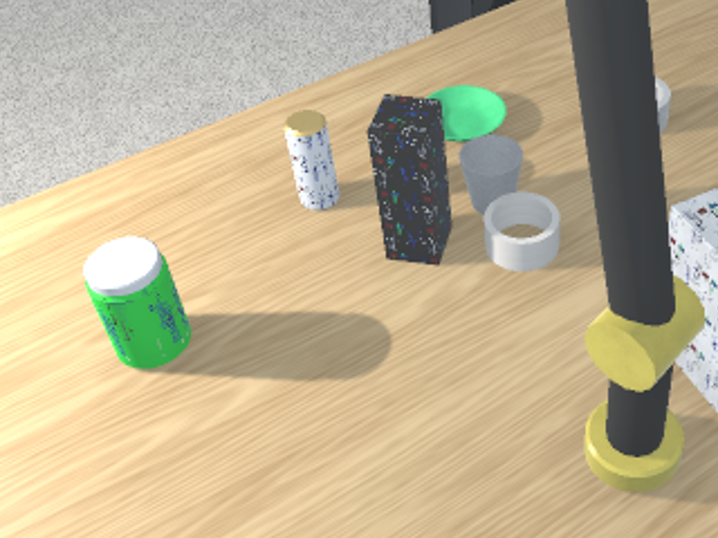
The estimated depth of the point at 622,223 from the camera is 78.6 centimetres.
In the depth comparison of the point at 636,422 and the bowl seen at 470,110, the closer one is the point at 636,422.
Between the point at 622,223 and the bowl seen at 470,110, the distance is 71.0 centimetres.
